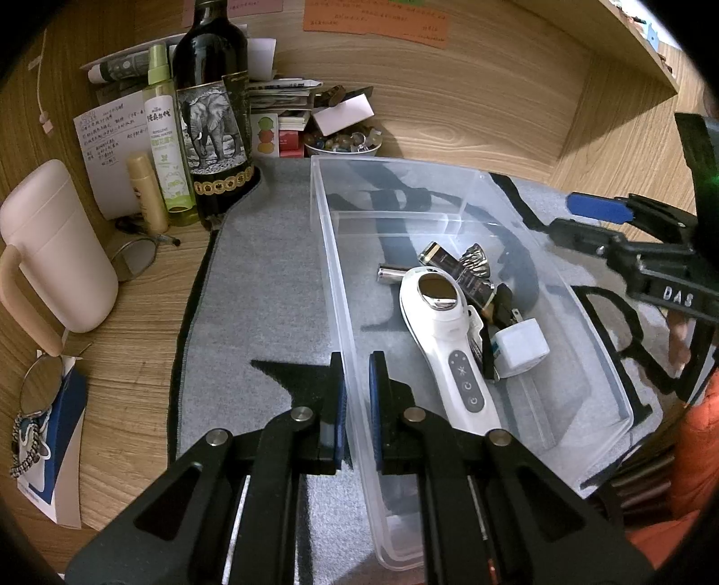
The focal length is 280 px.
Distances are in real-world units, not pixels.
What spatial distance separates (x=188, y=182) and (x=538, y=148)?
0.60 metres

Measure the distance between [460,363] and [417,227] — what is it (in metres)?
0.16

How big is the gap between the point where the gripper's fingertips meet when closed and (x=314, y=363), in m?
0.06

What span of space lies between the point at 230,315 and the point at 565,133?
658 mm

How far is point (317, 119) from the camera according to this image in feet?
0.96

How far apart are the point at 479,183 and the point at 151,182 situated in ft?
1.10

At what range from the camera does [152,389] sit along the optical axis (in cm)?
15.3

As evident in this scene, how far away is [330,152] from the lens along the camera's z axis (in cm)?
30.7

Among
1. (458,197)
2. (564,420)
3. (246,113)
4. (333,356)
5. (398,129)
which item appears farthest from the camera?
(398,129)

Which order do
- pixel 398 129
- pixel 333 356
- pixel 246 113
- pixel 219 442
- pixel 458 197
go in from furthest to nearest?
pixel 398 129, pixel 458 197, pixel 246 113, pixel 333 356, pixel 219 442

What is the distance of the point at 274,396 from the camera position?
0.523 ft

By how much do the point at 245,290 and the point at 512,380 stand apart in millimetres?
223

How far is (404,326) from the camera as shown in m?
0.20

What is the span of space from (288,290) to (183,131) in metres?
0.18

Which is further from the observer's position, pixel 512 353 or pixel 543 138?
pixel 543 138

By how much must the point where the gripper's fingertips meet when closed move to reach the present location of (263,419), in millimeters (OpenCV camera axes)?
(-59, 43, 18)

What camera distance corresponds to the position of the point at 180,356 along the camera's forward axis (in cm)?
17.1

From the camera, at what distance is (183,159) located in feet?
0.71

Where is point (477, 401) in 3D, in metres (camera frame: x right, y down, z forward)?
(0.071, 0.067, 0.148)

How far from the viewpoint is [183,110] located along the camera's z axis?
0.16 m

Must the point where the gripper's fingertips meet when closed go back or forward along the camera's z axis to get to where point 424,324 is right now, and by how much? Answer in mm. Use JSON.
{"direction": "forward", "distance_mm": 38}

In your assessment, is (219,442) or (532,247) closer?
(219,442)

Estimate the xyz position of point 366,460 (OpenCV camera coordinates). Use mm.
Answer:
(2, 60, 86)

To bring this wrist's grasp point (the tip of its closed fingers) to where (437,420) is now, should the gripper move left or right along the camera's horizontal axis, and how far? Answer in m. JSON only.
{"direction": "right", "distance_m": 0.023}

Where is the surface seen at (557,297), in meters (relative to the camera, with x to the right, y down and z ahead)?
(0.137, 0.004, 0.157)

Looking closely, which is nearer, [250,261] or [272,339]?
[272,339]

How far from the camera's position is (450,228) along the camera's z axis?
277mm
